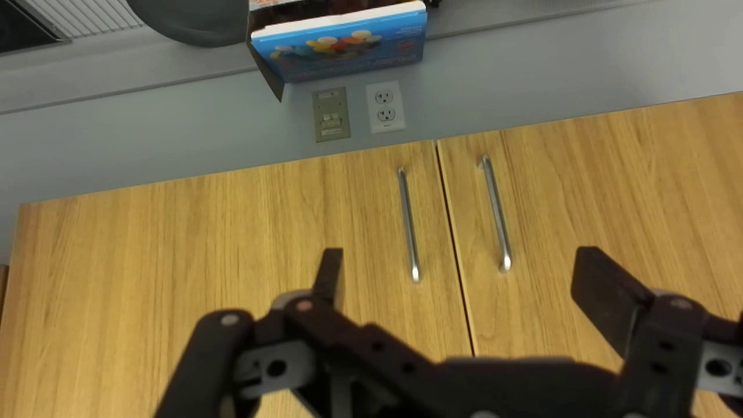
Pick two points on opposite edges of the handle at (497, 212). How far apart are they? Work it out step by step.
Real size: about 10.5 cm
Edge pixels: (488, 156), (507, 271)
Size in pixels = sqrt((507 - 488)^2 + (271 - 156)^2) = 117 px
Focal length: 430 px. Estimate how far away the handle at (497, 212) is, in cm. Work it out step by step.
Depth = focal length * real size / size in pixels = 430 * 10.5 / 117 = 38.6 cm
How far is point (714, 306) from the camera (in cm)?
35.6
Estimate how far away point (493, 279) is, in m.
0.383
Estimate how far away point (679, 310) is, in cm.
11.2
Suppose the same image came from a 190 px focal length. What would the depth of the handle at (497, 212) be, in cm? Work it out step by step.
Depth = focal length * real size / size in pixels = 190 * 10.5 / 117 = 17.1 cm
